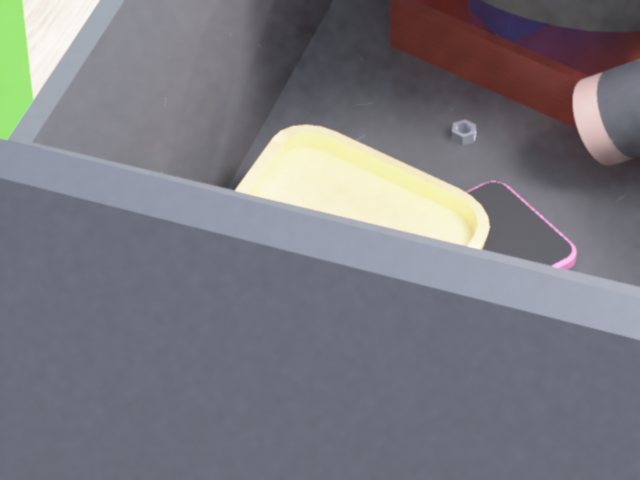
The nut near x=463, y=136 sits 4.8 ft from the camera.
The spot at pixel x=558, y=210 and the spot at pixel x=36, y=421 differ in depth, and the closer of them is the spot at pixel x=36, y=421.
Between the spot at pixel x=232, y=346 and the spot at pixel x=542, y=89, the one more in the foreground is the spot at pixel x=232, y=346.
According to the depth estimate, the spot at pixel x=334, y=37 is 5.1 ft from the camera.
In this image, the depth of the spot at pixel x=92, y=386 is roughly 3.4 ft.
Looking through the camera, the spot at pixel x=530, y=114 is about 4.9 ft away.
